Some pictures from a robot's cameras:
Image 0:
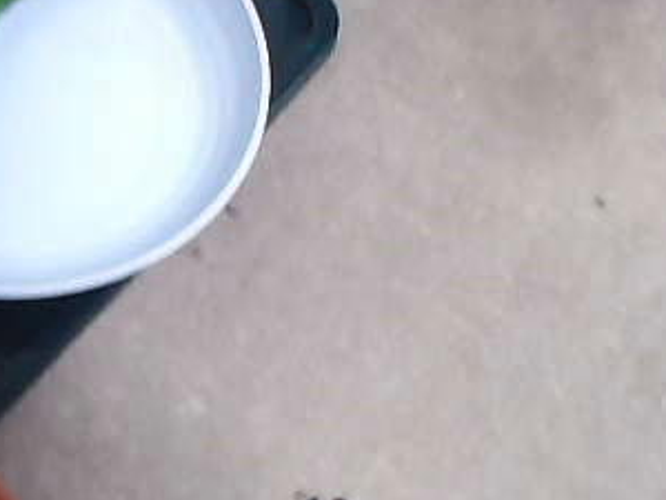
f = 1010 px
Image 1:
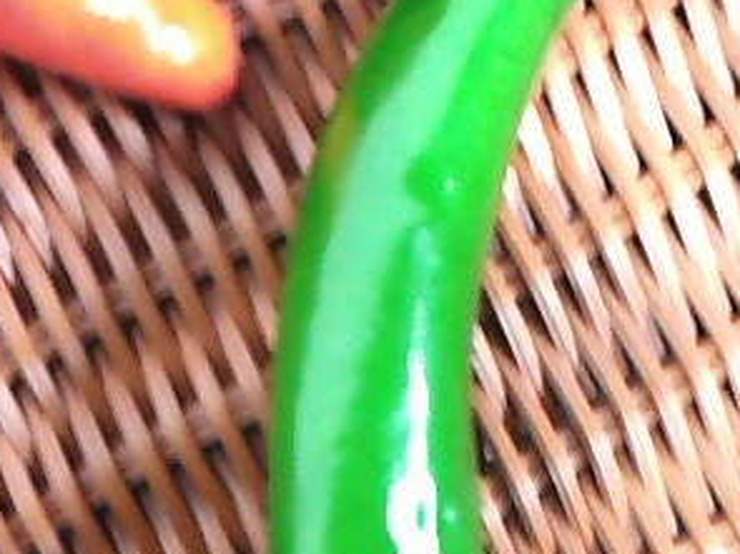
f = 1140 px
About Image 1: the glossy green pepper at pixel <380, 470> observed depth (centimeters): 10.4
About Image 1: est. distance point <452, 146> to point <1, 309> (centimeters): 7.1
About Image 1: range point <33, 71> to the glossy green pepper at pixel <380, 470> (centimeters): 8.3
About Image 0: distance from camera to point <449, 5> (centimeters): 49.4
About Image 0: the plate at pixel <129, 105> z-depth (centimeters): 43.3
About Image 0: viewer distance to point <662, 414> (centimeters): 41.6
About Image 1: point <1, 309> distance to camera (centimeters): 15.3
